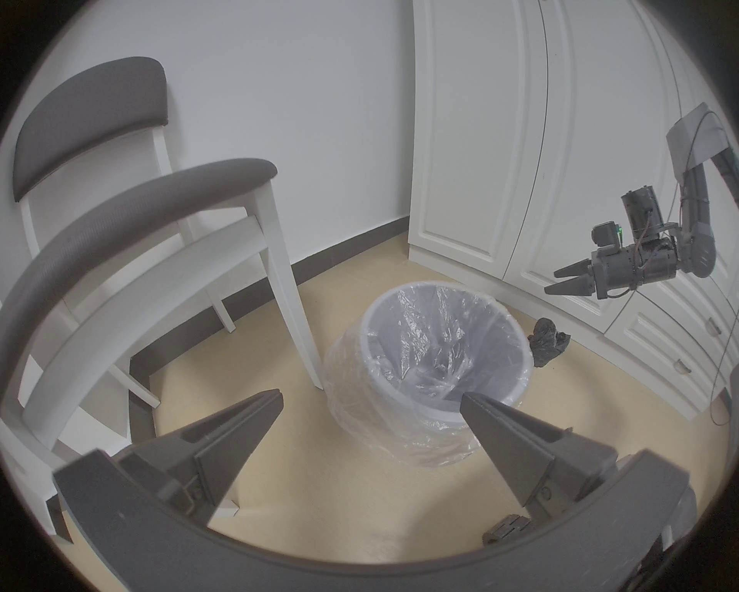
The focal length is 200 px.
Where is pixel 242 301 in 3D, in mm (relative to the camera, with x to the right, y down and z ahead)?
(-420, 16, 590)

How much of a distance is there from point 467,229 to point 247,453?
2.382 feet

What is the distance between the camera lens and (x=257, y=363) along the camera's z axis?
1.556 ft

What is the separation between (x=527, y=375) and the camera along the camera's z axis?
184mm

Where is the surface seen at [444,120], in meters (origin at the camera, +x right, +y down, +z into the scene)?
(0.229, -0.534, 0.457)

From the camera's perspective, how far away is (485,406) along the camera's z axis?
6.7cm

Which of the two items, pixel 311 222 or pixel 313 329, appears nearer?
pixel 313 329

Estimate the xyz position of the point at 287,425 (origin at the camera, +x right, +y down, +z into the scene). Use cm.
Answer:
(-17.3, 27.2, 35.6)

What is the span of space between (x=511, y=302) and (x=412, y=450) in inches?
25.75

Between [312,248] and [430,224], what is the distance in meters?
0.454

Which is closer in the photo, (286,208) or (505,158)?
(505,158)

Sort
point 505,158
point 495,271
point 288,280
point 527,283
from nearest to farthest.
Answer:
point 288,280, point 505,158, point 527,283, point 495,271

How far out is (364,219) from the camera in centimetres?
87.1

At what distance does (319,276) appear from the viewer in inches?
31.24

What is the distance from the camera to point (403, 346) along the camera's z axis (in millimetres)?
301

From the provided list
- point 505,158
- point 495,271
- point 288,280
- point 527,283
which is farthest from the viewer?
point 495,271

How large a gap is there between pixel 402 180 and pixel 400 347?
94.1 cm

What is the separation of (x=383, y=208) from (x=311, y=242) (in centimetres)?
42.5

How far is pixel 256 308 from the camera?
25.24 inches

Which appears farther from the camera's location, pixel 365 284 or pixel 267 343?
pixel 365 284

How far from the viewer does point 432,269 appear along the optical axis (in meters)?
0.815

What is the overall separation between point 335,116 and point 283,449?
940mm

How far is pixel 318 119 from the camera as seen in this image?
497 millimetres
